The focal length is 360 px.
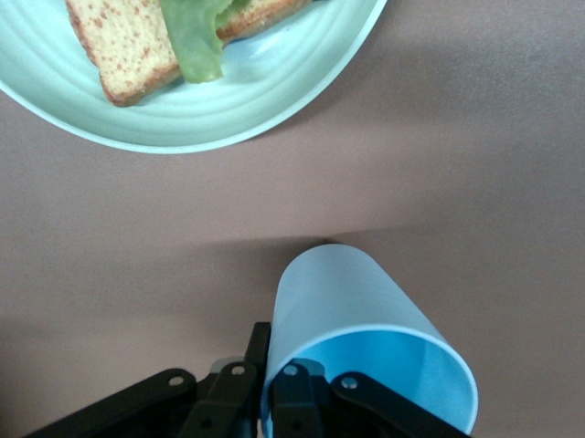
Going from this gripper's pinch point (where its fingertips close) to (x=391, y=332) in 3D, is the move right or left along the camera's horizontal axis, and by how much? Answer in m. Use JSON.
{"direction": "right", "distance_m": 0.059}

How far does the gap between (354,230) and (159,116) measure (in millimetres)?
114

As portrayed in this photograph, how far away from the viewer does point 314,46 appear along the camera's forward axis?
0.497ft

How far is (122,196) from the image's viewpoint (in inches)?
7.59

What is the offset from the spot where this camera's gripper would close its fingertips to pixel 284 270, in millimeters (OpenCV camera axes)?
(4, -35, 41)

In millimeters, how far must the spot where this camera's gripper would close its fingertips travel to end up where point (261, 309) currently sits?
53

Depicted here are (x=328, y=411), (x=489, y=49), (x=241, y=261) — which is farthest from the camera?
(x=241, y=261)

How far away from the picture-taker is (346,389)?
4.21 inches

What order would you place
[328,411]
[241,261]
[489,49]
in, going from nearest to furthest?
1. [328,411]
2. [489,49]
3. [241,261]

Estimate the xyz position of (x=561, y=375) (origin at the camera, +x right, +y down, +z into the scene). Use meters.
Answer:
(0.169, 0.097, 0.223)

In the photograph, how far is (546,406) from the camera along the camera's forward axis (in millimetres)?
233

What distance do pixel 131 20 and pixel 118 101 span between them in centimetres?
3.3

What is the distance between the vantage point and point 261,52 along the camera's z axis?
15.8cm

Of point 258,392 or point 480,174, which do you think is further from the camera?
point 480,174

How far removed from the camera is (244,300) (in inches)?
8.40

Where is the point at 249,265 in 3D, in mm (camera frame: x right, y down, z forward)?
(-27, 25, 205)

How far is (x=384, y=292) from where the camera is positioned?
138 millimetres

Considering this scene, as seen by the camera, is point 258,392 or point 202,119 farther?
point 202,119

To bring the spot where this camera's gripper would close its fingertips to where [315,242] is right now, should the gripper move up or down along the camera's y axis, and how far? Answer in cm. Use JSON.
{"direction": "up", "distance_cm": 5.1}

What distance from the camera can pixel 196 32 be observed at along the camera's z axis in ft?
0.419

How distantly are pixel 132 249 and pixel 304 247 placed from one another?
0.099m

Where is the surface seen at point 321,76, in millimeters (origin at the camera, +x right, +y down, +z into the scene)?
(10, -59, 142)

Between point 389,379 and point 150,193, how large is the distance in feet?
0.505

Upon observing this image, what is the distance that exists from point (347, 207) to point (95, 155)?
136 millimetres

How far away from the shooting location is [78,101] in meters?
0.159

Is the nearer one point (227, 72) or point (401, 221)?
point (227, 72)

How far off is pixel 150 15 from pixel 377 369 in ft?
0.608
